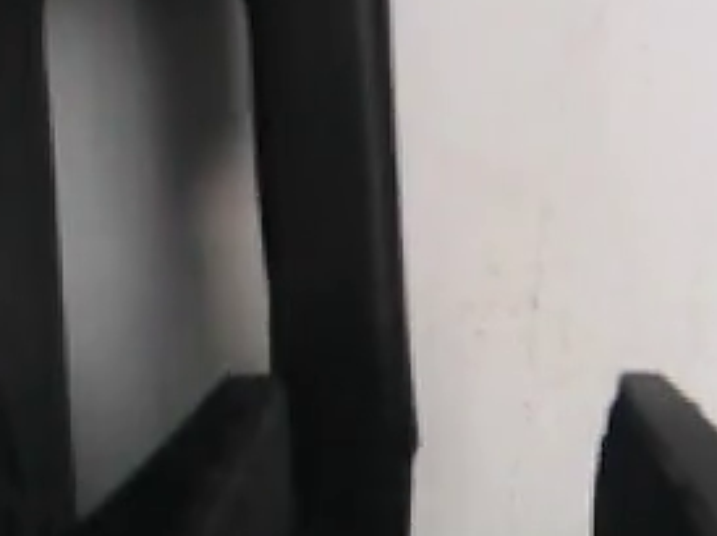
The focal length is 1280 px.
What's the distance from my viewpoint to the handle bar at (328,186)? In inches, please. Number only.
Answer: 4.8
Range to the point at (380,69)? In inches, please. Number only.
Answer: 4.7
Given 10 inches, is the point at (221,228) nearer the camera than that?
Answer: Yes
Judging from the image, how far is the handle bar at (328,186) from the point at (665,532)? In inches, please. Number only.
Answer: 1.8
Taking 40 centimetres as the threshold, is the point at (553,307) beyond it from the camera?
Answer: No
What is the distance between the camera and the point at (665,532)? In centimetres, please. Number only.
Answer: 9.7
